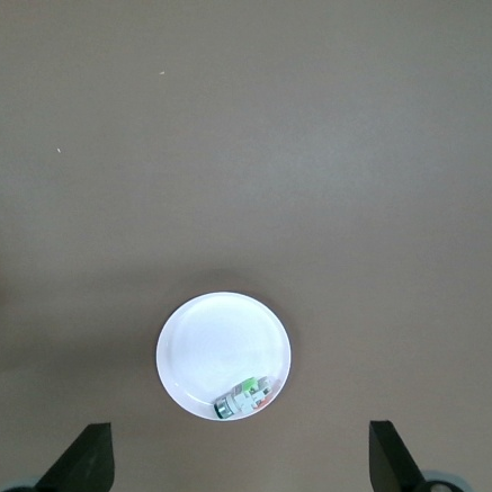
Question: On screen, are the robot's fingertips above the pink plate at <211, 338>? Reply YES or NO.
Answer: NO.

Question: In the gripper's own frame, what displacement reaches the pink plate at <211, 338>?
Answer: Left 6.6 cm, down 8.3 cm, forward 43.5 cm.

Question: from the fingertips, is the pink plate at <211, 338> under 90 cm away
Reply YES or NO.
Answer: YES.

